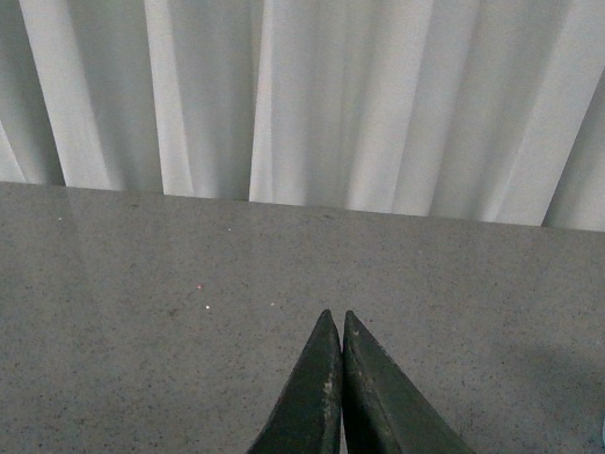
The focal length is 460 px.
What's the spatial distance between the surface at <577, 158> and the surface at <165, 205>? Answer in cm. Answer: about 57.7 cm
What's the spatial distance between the surface at <537, 329> and the surface at <553, 331>? Answer in cm. Answer: about 1.6 cm
What's the spatial distance between the surface at <538, 294> and the surface at <43, 371>? Answer in cm. Answer: about 51.8 cm
Which sits closer to the camera, the surface at <165, 205> or the surface at <537, 329>, in this frame? Answer: the surface at <537, 329>
